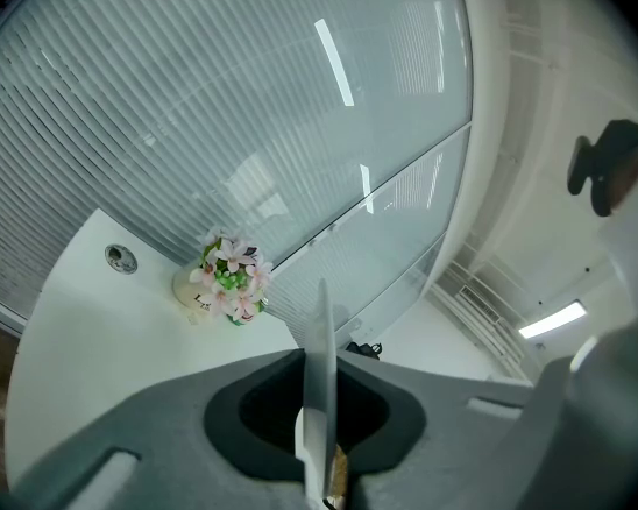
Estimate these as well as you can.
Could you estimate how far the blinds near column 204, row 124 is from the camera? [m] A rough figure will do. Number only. 0.28
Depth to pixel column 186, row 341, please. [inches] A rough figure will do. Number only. 9
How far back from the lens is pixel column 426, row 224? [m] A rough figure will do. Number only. 1.21
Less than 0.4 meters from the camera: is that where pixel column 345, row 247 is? No
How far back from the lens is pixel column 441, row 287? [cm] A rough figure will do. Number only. 312
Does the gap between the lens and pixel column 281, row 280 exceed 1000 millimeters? No
